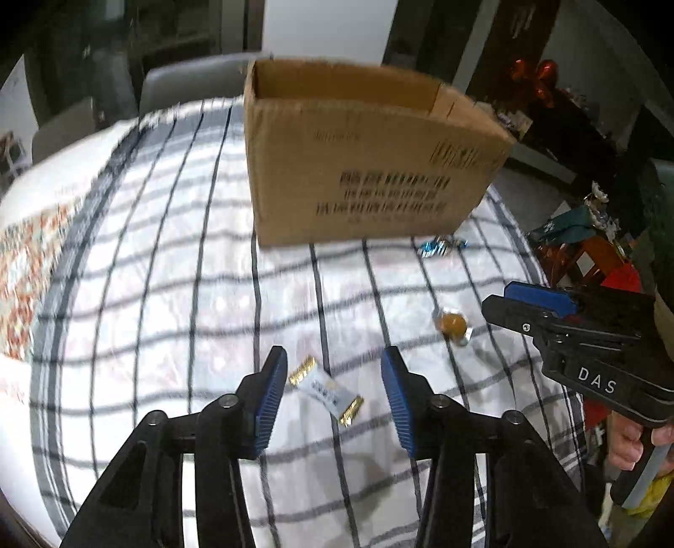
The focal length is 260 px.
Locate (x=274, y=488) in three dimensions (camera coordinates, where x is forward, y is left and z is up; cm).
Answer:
(14.8, 4.5, -15.2)

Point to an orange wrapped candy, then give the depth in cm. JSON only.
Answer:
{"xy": [453, 325], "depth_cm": 22.5}

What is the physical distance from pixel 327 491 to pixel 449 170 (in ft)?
0.92

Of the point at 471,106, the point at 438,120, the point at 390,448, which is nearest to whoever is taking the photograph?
the point at 438,120

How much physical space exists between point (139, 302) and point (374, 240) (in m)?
0.26

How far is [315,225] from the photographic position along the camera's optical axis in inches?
9.15

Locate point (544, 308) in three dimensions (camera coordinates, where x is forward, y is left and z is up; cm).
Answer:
(11.1, -12.0, -1.3)

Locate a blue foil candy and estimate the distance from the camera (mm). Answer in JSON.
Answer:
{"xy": [440, 247], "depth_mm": 273}

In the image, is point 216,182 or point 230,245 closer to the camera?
point 230,245

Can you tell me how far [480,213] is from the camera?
0.34 metres

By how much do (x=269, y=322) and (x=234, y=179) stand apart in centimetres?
20.5

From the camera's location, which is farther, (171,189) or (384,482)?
(171,189)

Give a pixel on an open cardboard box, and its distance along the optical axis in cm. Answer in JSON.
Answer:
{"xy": [362, 169], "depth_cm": 18.1}

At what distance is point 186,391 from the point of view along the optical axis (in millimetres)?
174

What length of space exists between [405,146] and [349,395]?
19.4 cm

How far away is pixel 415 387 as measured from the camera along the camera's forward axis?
85 millimetres

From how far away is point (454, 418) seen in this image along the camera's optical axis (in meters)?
0.07

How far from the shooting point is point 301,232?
0.24 m

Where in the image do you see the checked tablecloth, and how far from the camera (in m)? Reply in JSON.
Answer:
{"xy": [168, 274], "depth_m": 0.222}

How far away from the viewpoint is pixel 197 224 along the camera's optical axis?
25.7 centimetres

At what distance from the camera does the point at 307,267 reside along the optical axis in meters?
0.25
